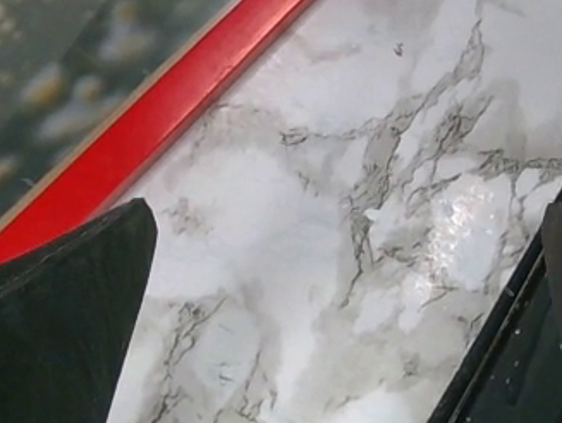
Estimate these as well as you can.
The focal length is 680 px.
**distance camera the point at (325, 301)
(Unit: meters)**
0.308

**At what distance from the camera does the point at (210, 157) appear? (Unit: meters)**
0.312

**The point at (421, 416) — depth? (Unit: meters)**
0.306

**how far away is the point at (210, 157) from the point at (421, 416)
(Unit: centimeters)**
15.0

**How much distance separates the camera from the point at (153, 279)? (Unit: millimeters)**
304

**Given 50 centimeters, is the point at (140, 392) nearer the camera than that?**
yes

